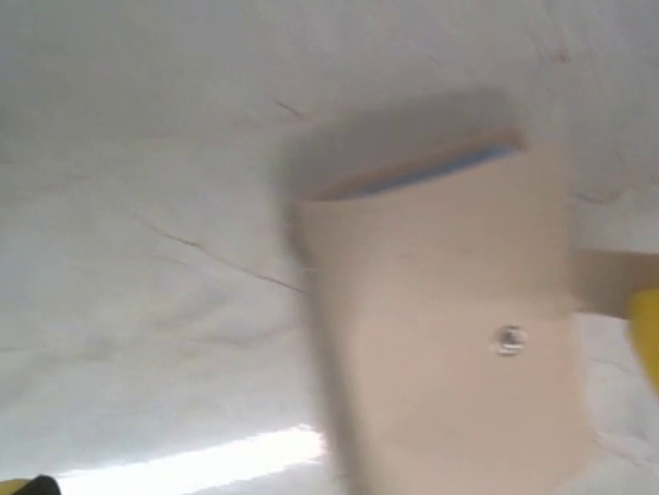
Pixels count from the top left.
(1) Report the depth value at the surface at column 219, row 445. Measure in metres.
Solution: 0.162 metres
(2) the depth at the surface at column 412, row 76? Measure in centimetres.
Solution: 17.7 centimetres
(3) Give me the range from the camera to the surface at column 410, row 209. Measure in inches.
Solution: 6.3 inches
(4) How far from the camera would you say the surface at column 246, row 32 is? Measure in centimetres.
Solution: 15.3 centimetres
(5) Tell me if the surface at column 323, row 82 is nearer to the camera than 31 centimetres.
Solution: Yes
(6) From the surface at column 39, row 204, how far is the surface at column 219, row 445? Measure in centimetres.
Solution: 7.0 centimetres
